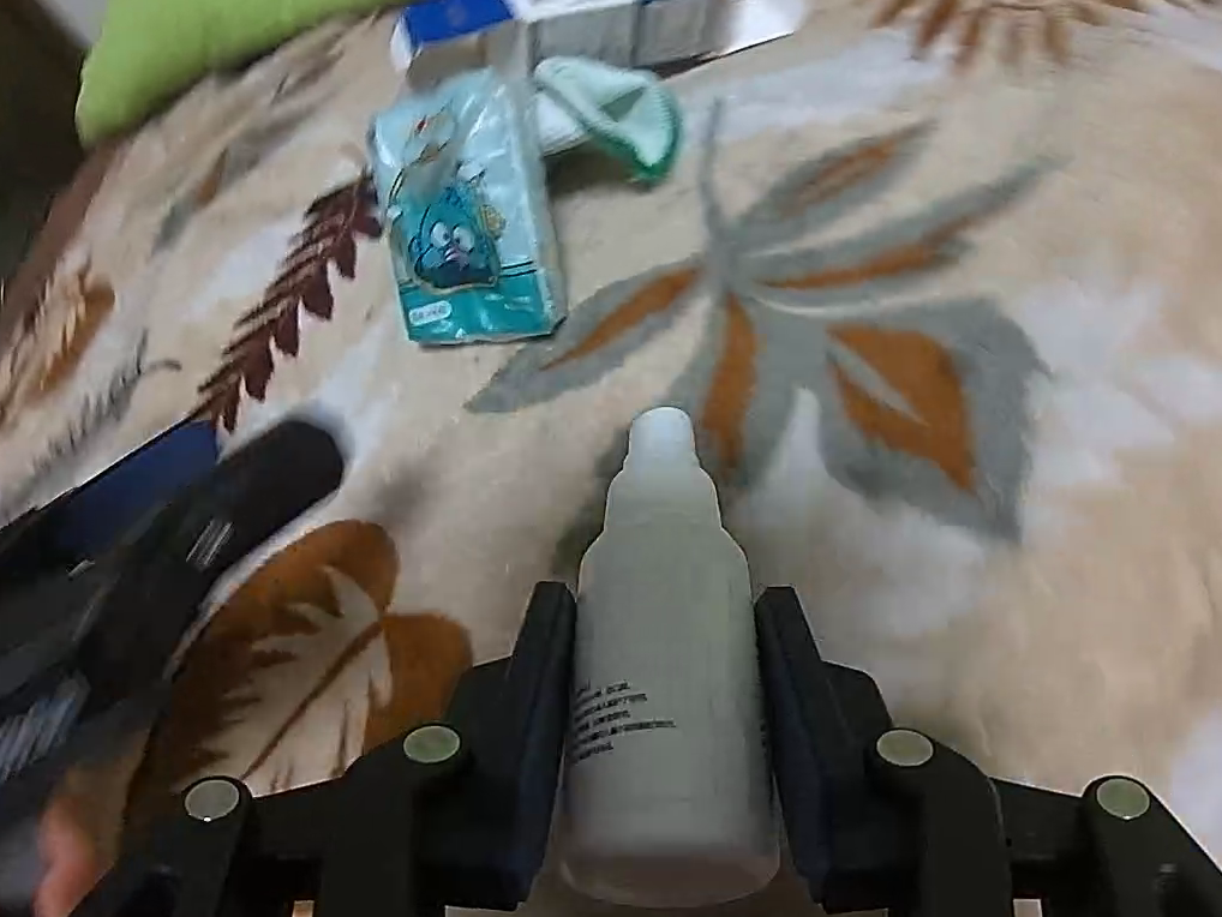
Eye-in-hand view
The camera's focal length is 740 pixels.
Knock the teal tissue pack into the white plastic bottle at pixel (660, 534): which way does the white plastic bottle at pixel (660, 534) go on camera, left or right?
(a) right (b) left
(a) right
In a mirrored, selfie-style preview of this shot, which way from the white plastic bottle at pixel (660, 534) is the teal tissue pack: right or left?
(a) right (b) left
(a) right
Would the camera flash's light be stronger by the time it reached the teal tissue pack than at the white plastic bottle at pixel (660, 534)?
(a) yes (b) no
(b) no
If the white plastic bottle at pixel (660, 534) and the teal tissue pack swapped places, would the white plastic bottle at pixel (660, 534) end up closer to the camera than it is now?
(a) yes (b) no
(b) no
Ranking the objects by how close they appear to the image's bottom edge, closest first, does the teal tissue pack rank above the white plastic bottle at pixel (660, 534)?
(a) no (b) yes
(a) no
